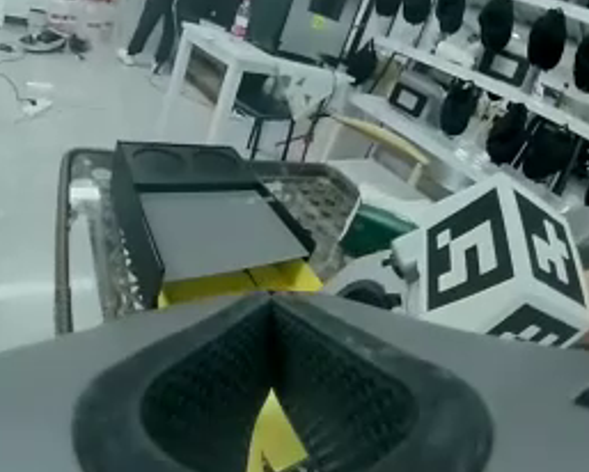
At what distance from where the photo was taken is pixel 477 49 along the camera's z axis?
1393 mm

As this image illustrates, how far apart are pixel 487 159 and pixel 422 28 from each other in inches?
30.10

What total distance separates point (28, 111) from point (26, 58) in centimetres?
104.1

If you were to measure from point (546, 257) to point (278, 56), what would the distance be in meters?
1.486

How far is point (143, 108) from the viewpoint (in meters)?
2.156

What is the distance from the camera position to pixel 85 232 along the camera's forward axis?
0.412m

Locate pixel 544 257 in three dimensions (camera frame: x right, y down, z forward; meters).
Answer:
(0.113, 0.016, 0.147)

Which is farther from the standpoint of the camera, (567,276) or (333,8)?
(333,8)

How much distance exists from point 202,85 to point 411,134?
211.5 cm

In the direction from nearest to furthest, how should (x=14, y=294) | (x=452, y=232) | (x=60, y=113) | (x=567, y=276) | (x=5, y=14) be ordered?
(x=567, y=276)
(x=452, y=232)
(x=14, y=294)
(x=60, y=113)
(x=5, y=14)

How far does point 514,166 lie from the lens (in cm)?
140.2

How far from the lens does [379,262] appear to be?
0.264 metres

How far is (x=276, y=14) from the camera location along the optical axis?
1.289 metres

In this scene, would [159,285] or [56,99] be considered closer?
[159,285]

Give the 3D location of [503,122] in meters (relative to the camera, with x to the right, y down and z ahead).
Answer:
(0.873, -0.417, 1.278)

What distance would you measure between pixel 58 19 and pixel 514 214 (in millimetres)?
4169

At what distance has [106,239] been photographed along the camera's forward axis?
41.9 centimetres

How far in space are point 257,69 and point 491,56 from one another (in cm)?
111.3

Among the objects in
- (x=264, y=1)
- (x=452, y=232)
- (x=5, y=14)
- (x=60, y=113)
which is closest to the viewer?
(x=452, y=232)

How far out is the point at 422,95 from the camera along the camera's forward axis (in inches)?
68.35

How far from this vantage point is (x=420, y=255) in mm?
200

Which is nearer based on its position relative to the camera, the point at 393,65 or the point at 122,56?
the point at 393,65

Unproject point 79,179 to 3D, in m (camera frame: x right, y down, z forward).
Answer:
(-0.328, -0.070, 0.469)
